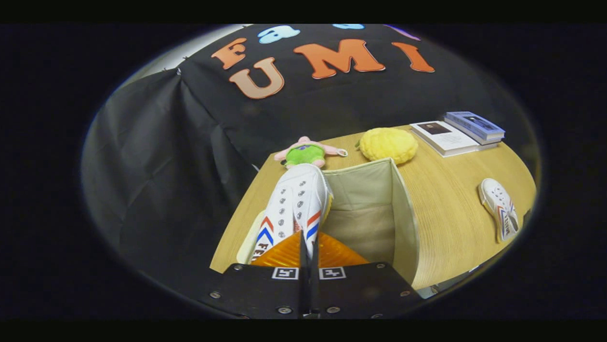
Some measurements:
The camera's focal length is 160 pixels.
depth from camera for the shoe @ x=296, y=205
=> 15.4 cm
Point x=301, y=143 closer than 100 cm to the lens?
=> yep
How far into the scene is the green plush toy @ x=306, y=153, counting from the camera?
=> 48.4 cm
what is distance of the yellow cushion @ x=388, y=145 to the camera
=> 35.2 cm
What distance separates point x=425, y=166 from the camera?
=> 34.8 cm
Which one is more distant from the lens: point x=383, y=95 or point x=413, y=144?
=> point x=383, y=95
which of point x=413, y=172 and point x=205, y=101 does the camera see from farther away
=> point x=205, y=101
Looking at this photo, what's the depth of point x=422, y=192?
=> 28.9 cm
